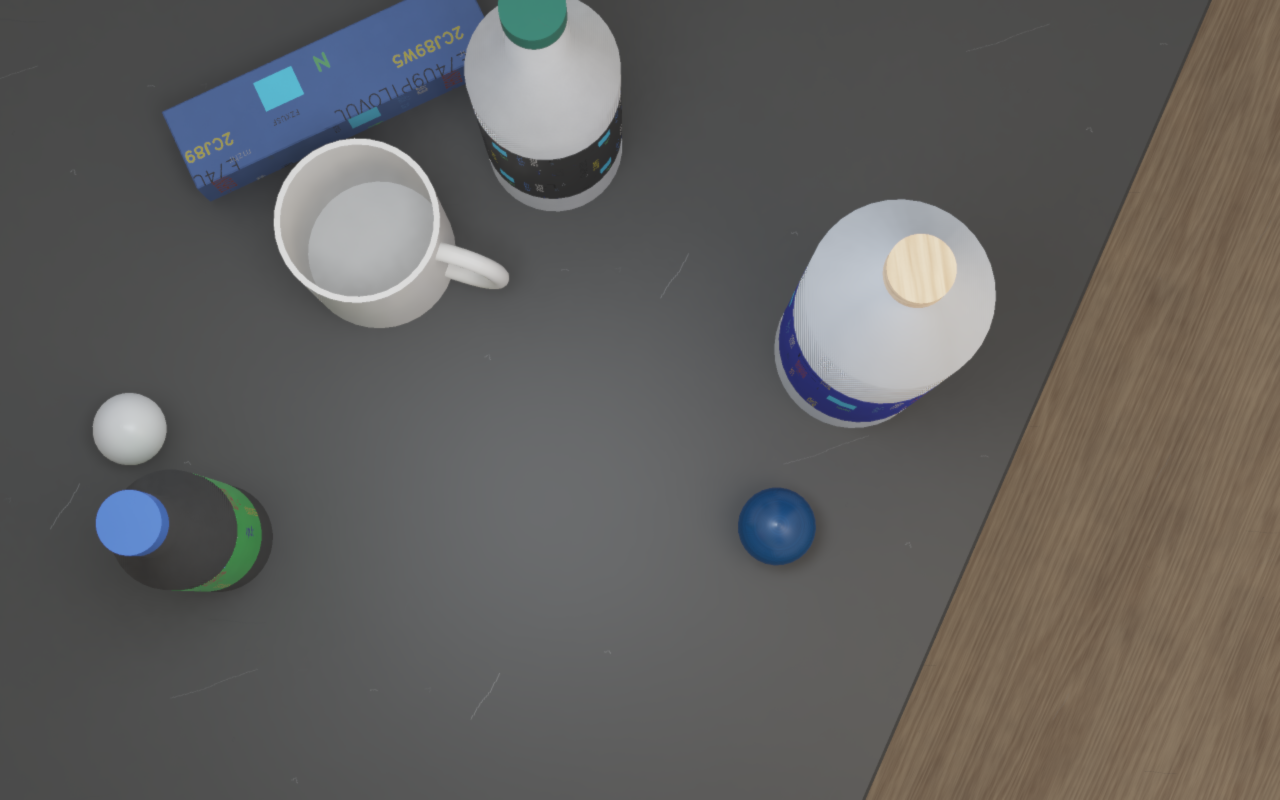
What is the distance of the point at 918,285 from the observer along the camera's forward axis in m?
0.98

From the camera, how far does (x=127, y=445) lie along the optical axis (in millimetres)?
1250

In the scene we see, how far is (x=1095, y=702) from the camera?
7.137 ft

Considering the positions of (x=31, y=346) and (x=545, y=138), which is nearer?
(x=545, y=138)

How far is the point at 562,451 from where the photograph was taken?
4.225 ft

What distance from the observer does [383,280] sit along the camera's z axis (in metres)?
1.29

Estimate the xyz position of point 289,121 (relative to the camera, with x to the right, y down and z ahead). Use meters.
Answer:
(-0.192, -0.153, 1.263)

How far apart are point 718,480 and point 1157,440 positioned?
3.336 ft

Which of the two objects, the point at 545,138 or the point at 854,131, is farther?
the point at 854,131

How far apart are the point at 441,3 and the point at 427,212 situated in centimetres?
11.7

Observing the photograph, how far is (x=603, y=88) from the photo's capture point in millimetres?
1105

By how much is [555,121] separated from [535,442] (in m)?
0.25

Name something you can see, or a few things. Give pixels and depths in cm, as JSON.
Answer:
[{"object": "mug", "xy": [372, 235], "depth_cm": 129.4}, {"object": "bottle", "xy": [186, 532], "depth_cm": 110.7}]

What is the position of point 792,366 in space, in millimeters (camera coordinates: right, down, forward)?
(80, -18, 1205)

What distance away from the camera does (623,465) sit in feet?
4.22

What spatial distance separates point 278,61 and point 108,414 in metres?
0.21

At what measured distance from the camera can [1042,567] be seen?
2.19 m
